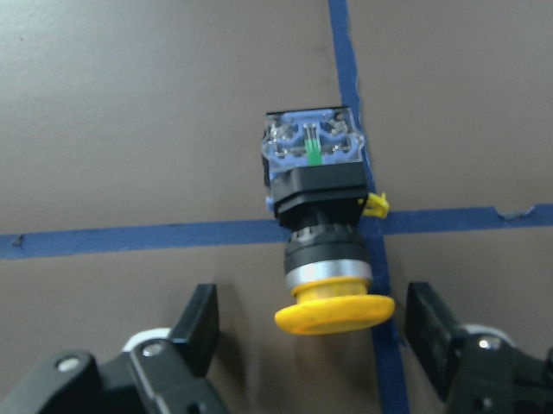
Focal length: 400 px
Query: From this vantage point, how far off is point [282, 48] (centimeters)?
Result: 19.7 cm
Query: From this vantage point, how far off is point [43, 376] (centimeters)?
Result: 9.5 cm
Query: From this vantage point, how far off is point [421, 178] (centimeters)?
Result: 17.2 cm
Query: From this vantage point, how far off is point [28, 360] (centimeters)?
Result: 14.1 cm
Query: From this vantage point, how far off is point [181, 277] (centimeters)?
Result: 15.4 cm
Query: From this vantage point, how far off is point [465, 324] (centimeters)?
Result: 12.0 cm
